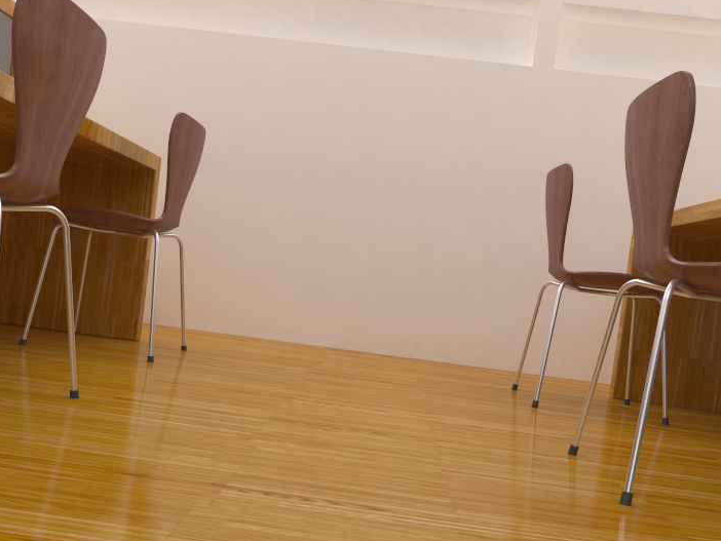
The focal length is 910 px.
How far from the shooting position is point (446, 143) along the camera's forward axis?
3.68 m

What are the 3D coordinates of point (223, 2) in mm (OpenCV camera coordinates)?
(-587, -1142, 3933)

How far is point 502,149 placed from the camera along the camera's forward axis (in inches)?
145

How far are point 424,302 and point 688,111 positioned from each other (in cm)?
228

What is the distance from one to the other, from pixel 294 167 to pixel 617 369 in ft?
4.89

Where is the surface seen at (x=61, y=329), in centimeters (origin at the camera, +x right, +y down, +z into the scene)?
(-98, 19, 294)

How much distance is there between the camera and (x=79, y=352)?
245 cm

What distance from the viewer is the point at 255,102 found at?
3703 millimetres

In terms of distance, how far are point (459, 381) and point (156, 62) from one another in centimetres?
182

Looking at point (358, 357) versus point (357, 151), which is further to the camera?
point (357, 151)

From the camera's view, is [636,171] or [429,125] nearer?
[636,171]

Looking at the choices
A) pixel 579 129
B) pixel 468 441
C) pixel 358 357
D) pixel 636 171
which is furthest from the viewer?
pixel 579 129

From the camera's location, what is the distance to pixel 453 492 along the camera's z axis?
135 centimetres

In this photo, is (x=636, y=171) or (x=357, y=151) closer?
(x=636, y=171)

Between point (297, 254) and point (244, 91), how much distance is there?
69 cm

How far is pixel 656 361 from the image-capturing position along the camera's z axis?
1459 millimetres

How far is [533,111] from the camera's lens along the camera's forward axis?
3670mm

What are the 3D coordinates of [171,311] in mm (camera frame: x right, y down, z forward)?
(-777, 168, 3705)

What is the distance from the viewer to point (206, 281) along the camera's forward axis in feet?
12.1

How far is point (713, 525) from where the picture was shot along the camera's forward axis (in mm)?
1363

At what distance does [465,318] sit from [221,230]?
1052 millimetres

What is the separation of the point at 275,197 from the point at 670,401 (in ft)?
5.53

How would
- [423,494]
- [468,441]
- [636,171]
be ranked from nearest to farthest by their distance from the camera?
[423,494] → [636,171] → [468,441]
